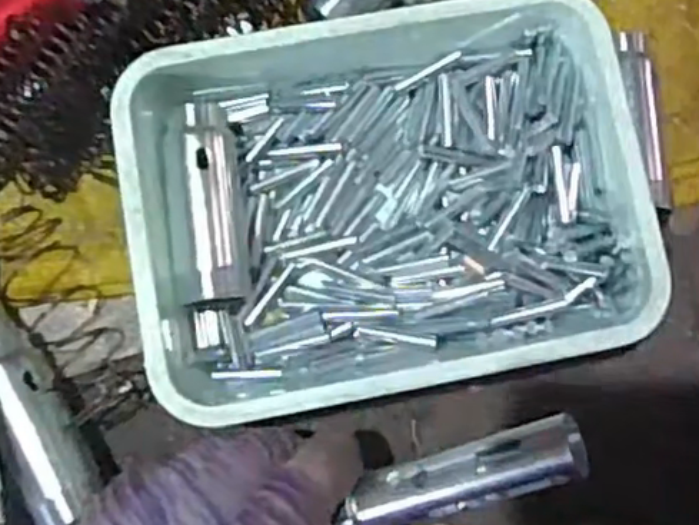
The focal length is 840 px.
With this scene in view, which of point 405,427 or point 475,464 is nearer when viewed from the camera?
point 475,464

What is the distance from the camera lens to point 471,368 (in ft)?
0.909

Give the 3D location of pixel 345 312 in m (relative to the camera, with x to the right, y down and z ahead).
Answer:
(-0.001, 0.018, 0.308)

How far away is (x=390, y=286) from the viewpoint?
0.309m

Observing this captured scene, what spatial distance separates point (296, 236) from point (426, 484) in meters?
0.105

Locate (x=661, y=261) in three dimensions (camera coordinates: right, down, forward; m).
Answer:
(0.104, -0.001, 0.276)

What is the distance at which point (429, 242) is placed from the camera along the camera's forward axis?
1.013ft

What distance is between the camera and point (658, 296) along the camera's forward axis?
276 millimetres

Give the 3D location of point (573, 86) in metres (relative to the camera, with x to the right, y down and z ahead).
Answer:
(0.081, -0.064, 0.297)

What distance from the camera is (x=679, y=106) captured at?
323mm

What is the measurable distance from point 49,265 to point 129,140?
0.063 m

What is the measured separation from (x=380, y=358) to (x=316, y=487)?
65mm

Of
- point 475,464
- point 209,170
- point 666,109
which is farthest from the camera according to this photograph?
point 666,109

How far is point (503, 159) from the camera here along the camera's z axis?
0.992 ft

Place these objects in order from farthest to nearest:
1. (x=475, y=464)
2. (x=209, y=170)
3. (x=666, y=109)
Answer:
(x=666, y=109), (x=209, y=170), (x=475, y=464)

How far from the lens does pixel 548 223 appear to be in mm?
299

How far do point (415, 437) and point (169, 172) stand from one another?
130 mm

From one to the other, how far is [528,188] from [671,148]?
6.7 cm

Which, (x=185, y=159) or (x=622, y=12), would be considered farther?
(x=622, y=12)

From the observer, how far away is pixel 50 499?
0.949 feet

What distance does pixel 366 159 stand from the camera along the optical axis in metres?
0.315

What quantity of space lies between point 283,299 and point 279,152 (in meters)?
0.055

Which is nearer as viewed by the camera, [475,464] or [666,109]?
[475,464]
